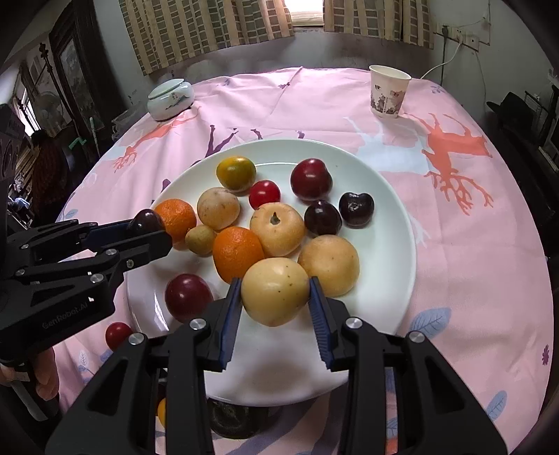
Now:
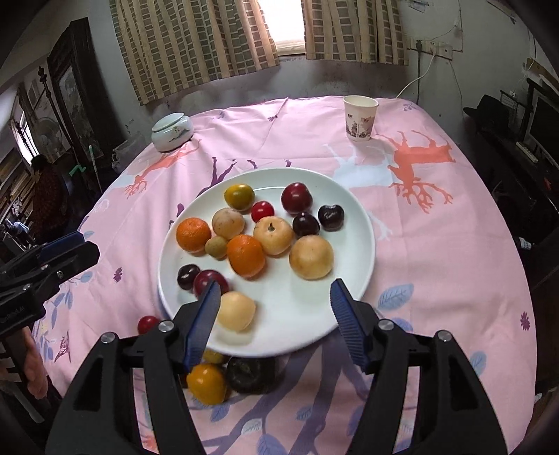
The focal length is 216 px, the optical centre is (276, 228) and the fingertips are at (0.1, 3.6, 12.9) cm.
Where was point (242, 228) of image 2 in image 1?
[237, 215]
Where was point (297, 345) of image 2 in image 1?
[297, 396]
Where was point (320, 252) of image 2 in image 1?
[342, 261]
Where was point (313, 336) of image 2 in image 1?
[321, 387]
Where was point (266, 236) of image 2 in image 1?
[268, 231]
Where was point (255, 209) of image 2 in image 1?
[255, 191]
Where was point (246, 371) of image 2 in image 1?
[230, 414]
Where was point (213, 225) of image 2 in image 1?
[198, 210]
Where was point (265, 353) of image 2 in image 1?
[254, 401]
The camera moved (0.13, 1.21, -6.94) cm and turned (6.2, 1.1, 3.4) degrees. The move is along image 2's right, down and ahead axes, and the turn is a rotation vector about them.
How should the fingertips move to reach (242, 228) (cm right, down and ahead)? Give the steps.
Same point in image 1: (237, 215)
Lens distortion: small
With the camera's turn undone = (237, 215) rotated by (-6.2, -1.1, -3.4) degrees = (233, 241)
Disparity in y = 241 - 228 = 13 px
Pixels from centre = 241 - 228 = 13 px
Depth = (focal length * move down - pixels from centre * move ahead) / disparity = (216 * 1.21 - 13 * (-6.94)) / 13 = (261.36 - (-90.22)) / 13 = 351.58 / 13 = 27.0 cm
Right of the camera = (x - centre x) * depth / focal length = (242 - 276) * 27.0 / 216 = -4.2 cm
Down from the camera = (y - centre y) * depth / focal length = (228 - 228) * 27.0 / 216 = 0.0 cm
Offset = (right, down, depth) - fingertips = (-4.2, 0.0, 27.0) - (0.1, 3.6, 12.9) = (-4.3, -3.6, 14.1) cm
Would the fingertips close on that exact spot? no
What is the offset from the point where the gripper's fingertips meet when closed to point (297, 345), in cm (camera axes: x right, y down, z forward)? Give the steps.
Same point in image 1: (297, 396)
Lens distortion: too large to triangulate
Estimated depth ≈ 15.5 cm
Right of the camera ≈ 1.7 cm
Down from the camera ≈ 9.4 cm
Offset = (right, down, depth) - fingertips = (1.7, 9.4, 15.5) - (0.1, 3.6, 12.9) = (1.6, 5.8, 2.6) cm
Would the fingertips close on that exact spot? no
